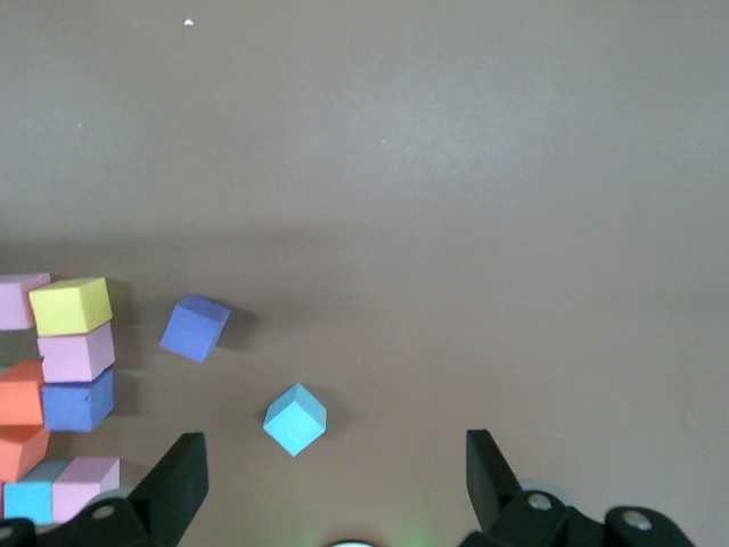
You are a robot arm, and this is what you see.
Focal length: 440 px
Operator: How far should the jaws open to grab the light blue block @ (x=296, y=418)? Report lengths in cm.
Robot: 8.0
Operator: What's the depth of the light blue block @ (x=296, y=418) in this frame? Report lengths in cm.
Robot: 58.7
